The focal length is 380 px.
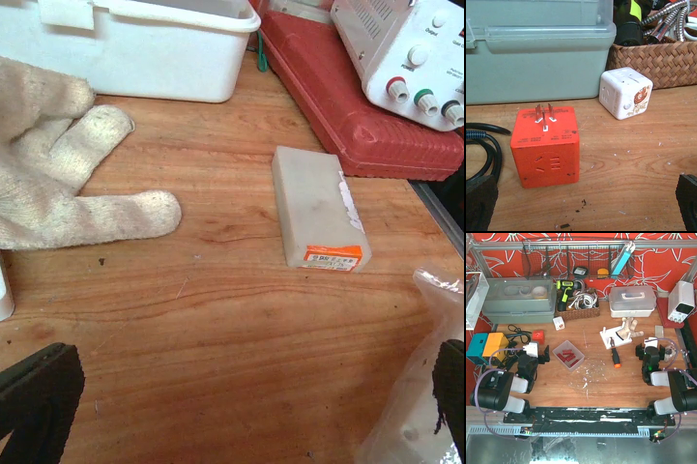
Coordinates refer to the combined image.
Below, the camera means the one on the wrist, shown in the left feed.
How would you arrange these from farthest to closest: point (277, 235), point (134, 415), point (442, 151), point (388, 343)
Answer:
point (442, 151), point (277, 235), point (388, 343), point (134, 415)

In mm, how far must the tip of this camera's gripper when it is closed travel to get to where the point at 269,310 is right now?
102

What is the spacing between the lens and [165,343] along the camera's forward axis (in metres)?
0.175

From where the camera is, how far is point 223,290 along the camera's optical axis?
0.656 ft

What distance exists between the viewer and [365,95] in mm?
299

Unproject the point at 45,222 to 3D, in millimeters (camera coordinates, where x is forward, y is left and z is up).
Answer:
(184, 89, 4)

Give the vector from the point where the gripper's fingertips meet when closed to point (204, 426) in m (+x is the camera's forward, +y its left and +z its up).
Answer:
(0.058, 0.018, -0.047)

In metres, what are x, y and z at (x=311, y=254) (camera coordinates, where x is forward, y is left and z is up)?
(0.210, -0.045, -0.013)

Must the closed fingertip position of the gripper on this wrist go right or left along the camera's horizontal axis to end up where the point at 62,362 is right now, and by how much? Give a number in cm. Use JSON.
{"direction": "left", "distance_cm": 4.6}

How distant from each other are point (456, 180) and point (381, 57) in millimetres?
134

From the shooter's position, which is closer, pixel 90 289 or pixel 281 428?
pixel 281 428

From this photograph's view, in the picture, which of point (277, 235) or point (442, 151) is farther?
point (442, 151)

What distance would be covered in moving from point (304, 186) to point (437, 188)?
16.7 cm

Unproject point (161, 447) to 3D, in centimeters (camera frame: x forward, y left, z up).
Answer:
(14.6, 2.7, -8.3)

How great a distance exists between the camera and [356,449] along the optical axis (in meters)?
0.158

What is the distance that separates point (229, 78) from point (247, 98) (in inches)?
1.64

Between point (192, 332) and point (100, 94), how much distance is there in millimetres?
209

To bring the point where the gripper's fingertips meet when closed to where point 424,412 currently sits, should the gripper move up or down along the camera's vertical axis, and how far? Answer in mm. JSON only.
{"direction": "down", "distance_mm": 36}

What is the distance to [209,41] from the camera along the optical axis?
0.275 metres

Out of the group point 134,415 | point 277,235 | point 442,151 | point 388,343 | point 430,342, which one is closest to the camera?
point 134,415

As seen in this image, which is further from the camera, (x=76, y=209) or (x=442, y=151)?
(x=442, y=151)

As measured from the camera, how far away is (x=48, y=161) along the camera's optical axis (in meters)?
0.236

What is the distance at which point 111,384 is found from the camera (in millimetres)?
158

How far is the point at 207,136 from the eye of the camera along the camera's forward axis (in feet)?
0.955

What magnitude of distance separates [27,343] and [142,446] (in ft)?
0.214

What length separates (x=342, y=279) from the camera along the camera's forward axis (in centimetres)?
22.0

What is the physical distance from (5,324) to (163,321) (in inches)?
2.64
